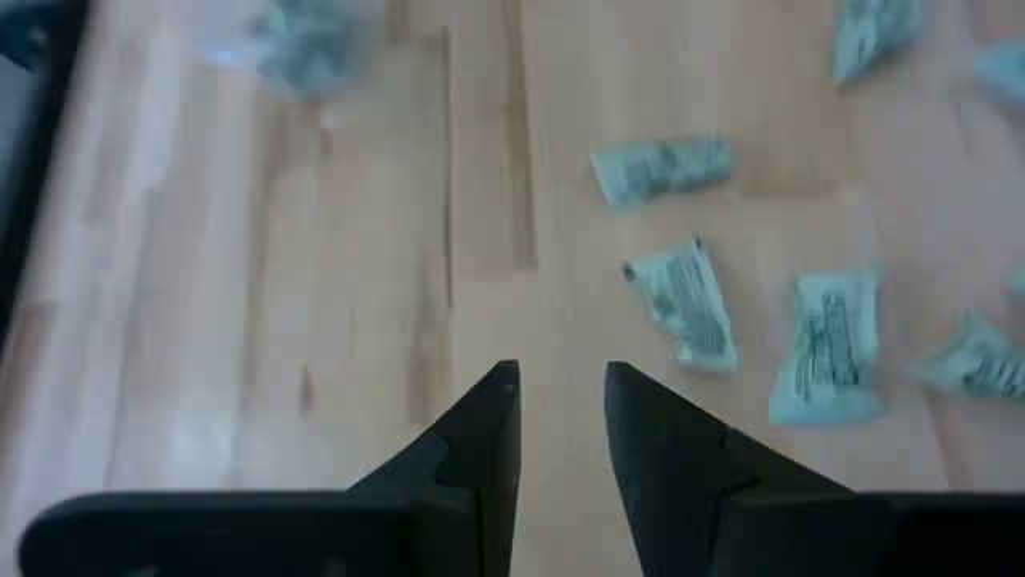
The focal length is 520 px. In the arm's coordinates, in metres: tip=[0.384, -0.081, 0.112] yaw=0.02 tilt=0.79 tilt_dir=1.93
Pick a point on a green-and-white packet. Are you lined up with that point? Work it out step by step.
Green-and-white packet: pixel (670, 278)
Spot straight below the gripper: (630, 437)
Error right in the picture ≈ 0.021 m
Error up in the picture ≈ 0.060 m
Picture right, in the arm's axes = (cos(yaw), sin(yaw)) = (cos(0.02), sin(0.02)) = (1.000, 0.020)
Picture up, in the arm's axes = (-sin(yaw), cos(yaw)) = (-0.020, 1.000)
Move = error right * picture right + error up * picture up = 0.021 * (1.000, 0.020) + 0.060 * (-0.020, 1.000) = (0.020, 0.060) m
Goal = tip + move = (0.384, -0.081) + (0.020, 0.060) = (0.404, -0.021) m
Distance to move = sqrt(0.020^2 + 0.060^2) = 0.063 m
Lined up (within 0.02 m)? 0.063 >= 0.02, so no
